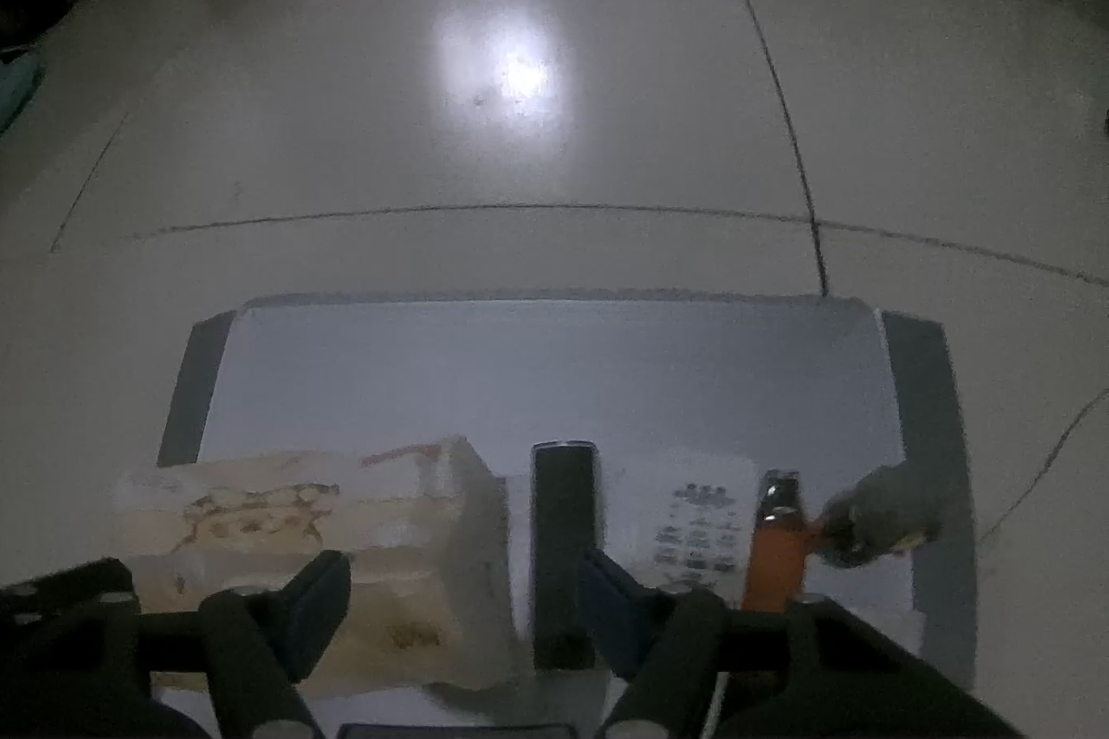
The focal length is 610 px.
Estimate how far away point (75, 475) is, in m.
0.33
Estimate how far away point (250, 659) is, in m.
0.07
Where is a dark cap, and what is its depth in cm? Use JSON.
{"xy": [779, 495], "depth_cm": 21.9}
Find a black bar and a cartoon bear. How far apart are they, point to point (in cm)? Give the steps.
Black bar: pixel (564, 524), depth ≈ 22.7 cm
Cartoon bear: pixel (878, 515), depth ≈ 17.1 cm
Difference in the image plane ≈ 10.4 cm
Depth difference = 22.7 - 17.1 = 5.6 cm
Total distance = √(difference in the image plane² + depth difference²) = √(10.4² + 5.6²) = 11.8 cm
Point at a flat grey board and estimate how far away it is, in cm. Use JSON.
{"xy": [543, 370], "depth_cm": 27.5}
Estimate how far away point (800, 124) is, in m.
0.31
